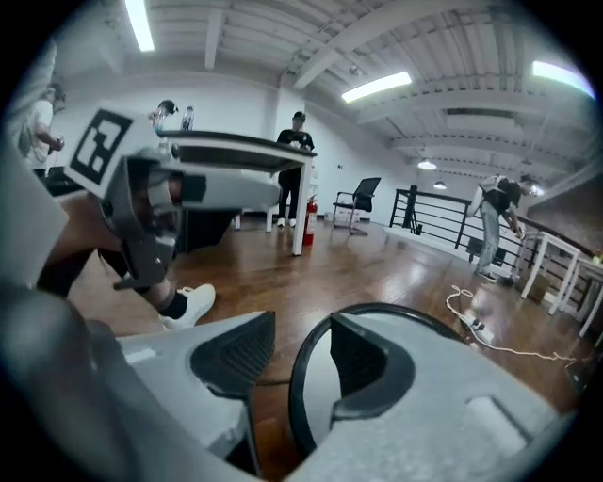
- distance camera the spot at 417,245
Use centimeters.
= 204
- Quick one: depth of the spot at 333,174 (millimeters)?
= 3145
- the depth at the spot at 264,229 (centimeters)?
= 175
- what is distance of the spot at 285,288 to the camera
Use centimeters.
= 67
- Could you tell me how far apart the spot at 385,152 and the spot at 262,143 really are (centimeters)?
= 492
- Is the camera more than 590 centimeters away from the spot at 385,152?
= no
